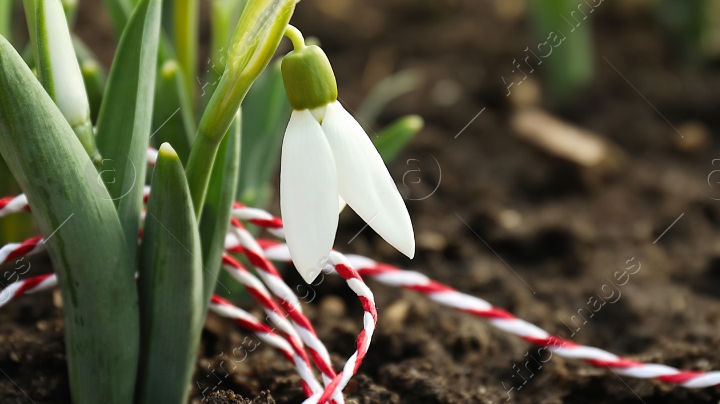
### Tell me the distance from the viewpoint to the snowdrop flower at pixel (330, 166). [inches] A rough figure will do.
11

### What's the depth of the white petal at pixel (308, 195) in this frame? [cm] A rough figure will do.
27

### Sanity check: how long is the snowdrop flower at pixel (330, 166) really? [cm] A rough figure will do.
3

